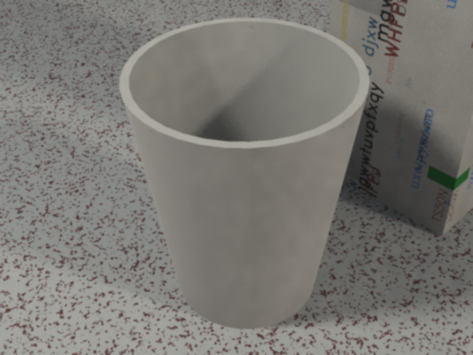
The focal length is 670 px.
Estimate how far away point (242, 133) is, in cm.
27.1
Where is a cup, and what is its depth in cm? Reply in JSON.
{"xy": [245, 192], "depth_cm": 20.0}
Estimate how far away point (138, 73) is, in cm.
22.7
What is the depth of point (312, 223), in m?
0.223
